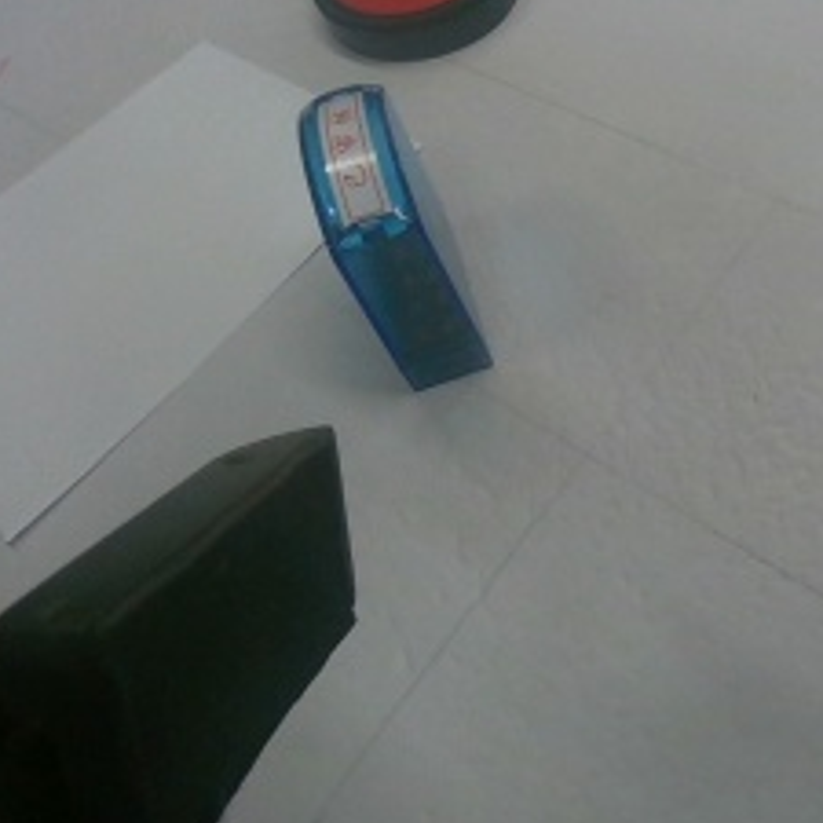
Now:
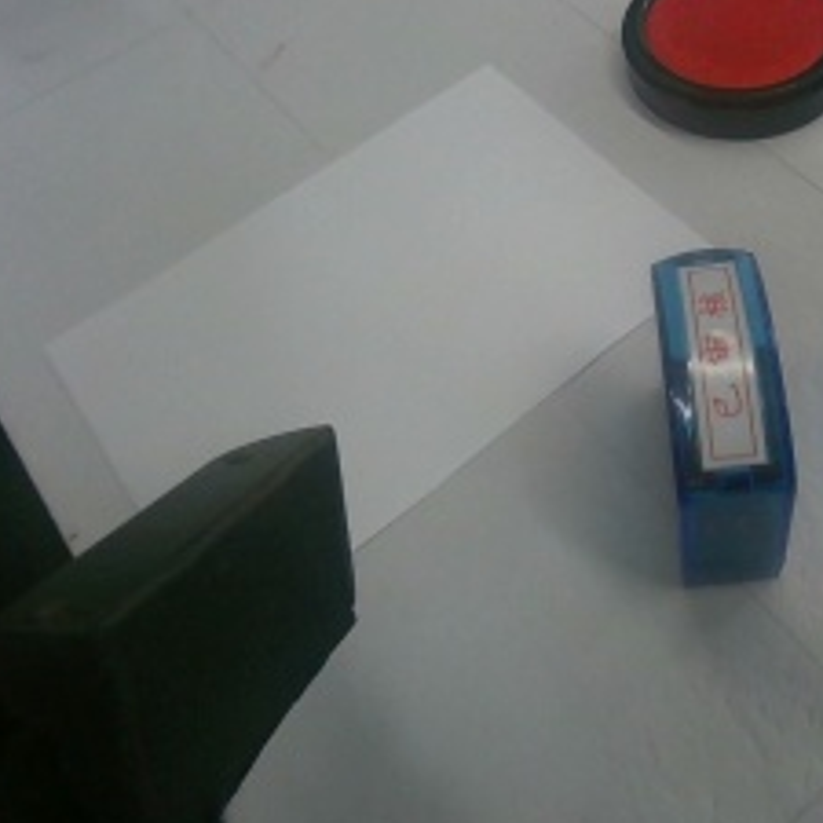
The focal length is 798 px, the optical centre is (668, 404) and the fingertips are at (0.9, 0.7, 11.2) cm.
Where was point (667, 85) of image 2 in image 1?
[355, 22]
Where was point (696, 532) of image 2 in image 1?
[375, 301]
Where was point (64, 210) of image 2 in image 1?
out of view
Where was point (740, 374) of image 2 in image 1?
[364, 157]
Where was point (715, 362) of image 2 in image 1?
[343, 153]
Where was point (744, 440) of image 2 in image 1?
[372, 200]
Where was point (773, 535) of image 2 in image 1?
[455, 308]
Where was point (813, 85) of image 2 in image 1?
out of view
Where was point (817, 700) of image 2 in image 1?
[533, 447]
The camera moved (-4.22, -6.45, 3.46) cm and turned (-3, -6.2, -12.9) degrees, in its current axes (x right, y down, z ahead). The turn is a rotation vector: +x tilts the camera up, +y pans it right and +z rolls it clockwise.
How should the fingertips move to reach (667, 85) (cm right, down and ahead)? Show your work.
Same point in image 1: (355, 22)
Lens distortion: small
With the camera's turn undone = (355, 22) rotated by (3, 6.2, 12.9) degrees = (539, -69)
Parallax in y = -69 - 85 = -154 px
Pixels from centre = -69 - 404 = -473 px
Depth = (focal length × move down - pixels from centre × move ahead) / parallax = (798 × (-6.45) - (-473) × 3.46) / (-154) = (-5147.1 - (-1636.58)) / (-154) = -3510.52 / (-154) = 22.8 cm
Right of the camera = (x - centre x) × depth / focal length = (667 - 668) × 22.8 / 798 = 0.0 cm
Down from the camera = (y - centre y) × depth / focal length = (85 - 404) × 22.8 / 798 = -9.1 cm
Offset = (right, down, depth) - fingertips = (0.0, -9.1, 22.8) - (0.9, 0.7, 11.2) = (-0.9, -9.8, 11.6) cm
Would the fingertips close on that exact spot? no
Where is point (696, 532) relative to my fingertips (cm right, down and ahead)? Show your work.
Same point in image 1: (375, 301)
Lens distortion: small
With the camera's turn undone = (375, 301) rotated by (3, 6.2, 12.9) degrees = (500, 210)
Parallax in y = 210 - 532 = -322 px
Pixels from centre = 210 - 404 = -194 px
Depth = (focal length × move down - pixels from centre × move ahead) / parallax = (798 × (-6.45) - (-194) × 3.46) / (-322) = (-5147.1 - (-671.24)) / (-322) = -4475.86 / (-322) = 13.9 cm
Right of the camera = (x - centre x) × depth / focal length = (696 - 668) × 13.9 / 798 = 0.5 cm
Down from the camera = (y - centre y) × depth / focal length = (532 - 404) × 13.9 / 798 = 2.2 cm
Offset = (right, down, depth) - fingertips = (0.5, 2.2, 13.9) - (0.9, 0.7, 11.2) = (-0.4, 1.5, 2.7) cm
Would the fingertips close on that exact spot? no
